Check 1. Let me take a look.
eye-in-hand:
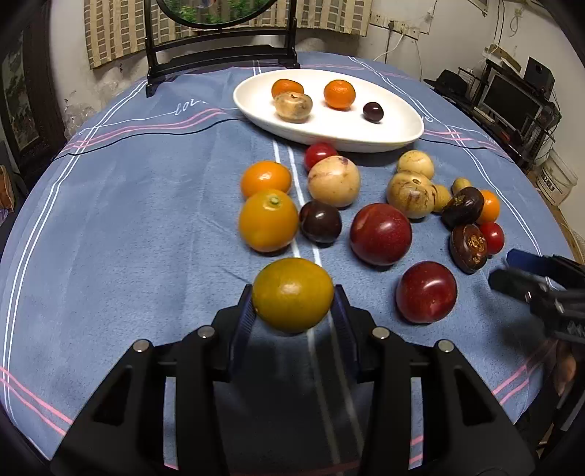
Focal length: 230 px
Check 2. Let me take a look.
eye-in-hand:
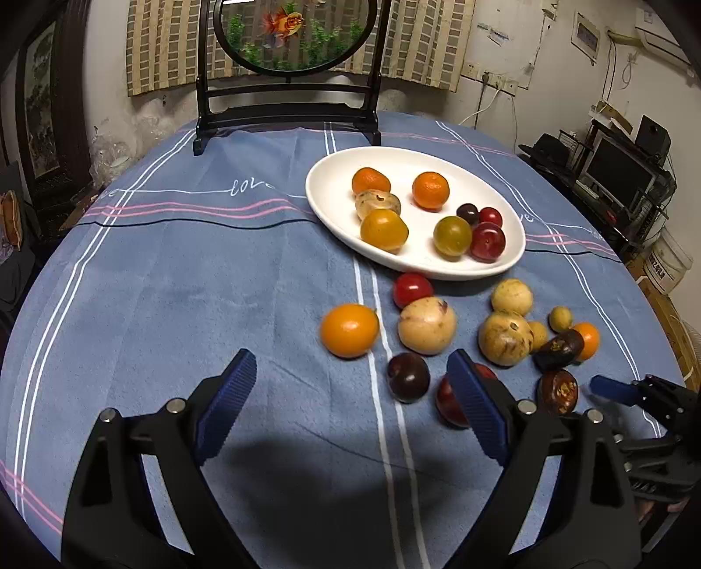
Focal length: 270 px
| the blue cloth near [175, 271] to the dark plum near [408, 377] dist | 209 millimeters |
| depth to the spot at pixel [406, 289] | 197 millimeters |
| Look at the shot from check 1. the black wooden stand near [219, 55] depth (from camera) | 395 millimeters |
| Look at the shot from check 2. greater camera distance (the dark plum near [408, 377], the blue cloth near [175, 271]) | The blue cloth |
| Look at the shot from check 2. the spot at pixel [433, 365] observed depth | 178 millimeters |
